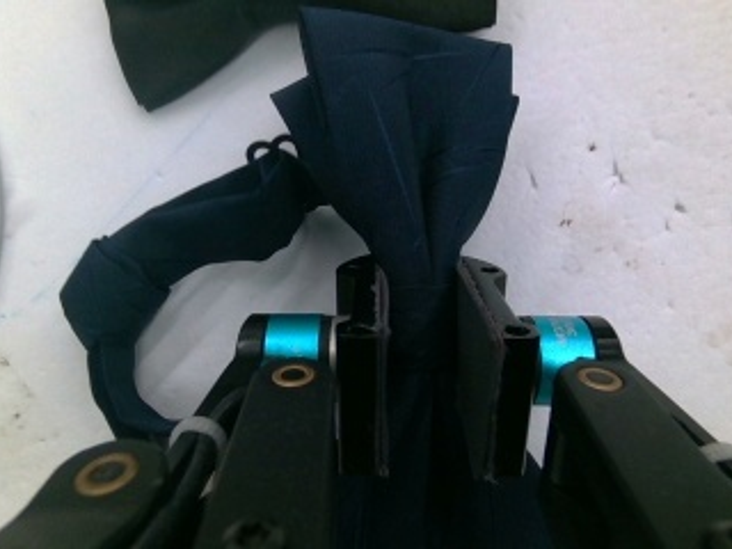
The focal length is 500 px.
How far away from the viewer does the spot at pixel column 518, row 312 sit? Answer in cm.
Maybe 12.0 cm.
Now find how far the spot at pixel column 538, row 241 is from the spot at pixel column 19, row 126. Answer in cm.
Roughly 14.3 cm.
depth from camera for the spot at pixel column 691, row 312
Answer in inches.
Roughly 4.6 in.
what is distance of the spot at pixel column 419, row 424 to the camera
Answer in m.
I'd say 0.083 m.
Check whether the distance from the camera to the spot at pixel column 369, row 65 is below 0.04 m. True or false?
false
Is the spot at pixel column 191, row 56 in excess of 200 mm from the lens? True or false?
false
